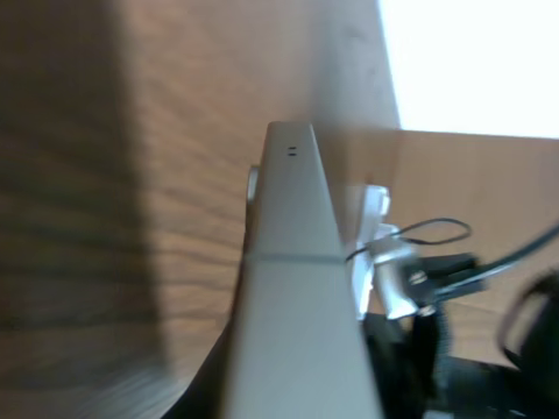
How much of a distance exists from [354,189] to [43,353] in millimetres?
432

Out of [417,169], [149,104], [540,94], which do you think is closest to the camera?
[149,104]

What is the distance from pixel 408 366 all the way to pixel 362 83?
32.4 cm

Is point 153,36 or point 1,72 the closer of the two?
point 1,72

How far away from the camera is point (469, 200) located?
91.3cm

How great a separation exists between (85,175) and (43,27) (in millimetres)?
38

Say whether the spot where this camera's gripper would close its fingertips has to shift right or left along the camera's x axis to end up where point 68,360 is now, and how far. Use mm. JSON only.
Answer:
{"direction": "left", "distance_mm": 58}

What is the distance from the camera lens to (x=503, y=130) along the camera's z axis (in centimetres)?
87.6

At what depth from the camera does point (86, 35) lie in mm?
98

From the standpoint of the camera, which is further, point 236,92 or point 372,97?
point 372,97

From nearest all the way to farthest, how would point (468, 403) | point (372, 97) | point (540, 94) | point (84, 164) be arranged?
point (84, 164), point (468, 403), point (372, 97), point (540, 94)

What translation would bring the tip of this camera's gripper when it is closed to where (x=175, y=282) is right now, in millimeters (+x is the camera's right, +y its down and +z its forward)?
(-39, -4, 60)

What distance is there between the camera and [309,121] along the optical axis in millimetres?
284

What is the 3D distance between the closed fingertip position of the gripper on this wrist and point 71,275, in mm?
58

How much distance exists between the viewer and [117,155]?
115 mm

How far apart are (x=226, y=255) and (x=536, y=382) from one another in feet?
0.599

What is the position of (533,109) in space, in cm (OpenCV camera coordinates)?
(48.4, -19.0, 73.2)

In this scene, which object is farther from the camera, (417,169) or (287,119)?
(417,169)

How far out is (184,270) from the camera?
0.525 feet

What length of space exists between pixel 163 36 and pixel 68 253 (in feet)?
0.251

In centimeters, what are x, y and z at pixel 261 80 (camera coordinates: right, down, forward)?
(-1.0, -6.8, 20.0)

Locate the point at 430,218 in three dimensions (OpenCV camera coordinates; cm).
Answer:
(37.0, 2.1, 94.4)

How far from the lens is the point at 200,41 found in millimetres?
145

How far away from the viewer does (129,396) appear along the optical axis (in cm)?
13.8

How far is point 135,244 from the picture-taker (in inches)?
5.08

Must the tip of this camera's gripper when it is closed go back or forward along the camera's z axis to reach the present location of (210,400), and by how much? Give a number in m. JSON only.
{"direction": "back", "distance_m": 0.038}

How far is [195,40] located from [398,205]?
901 millimetres
